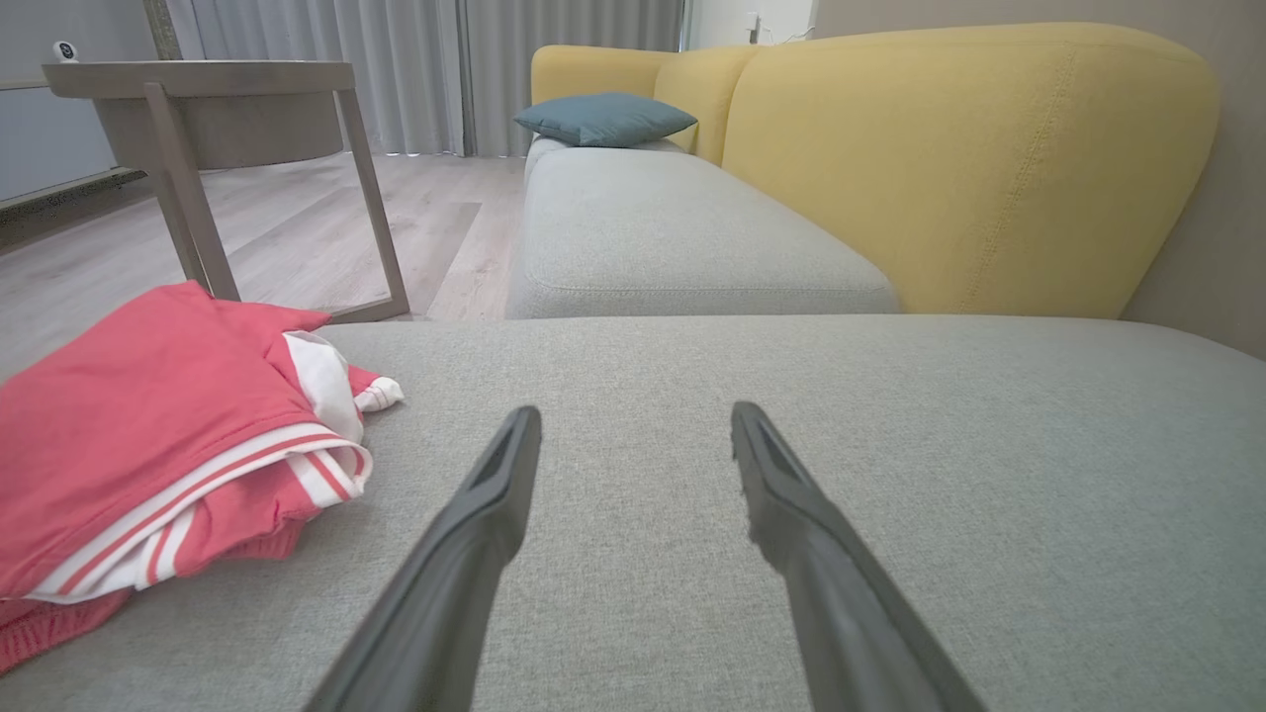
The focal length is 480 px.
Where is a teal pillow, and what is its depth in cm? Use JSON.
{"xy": [613, 120], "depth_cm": 157.7}
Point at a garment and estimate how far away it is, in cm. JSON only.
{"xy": [182, 428], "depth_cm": 20.4}
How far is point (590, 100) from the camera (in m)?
1.71
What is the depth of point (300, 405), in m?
0.23
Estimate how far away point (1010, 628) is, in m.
0.20
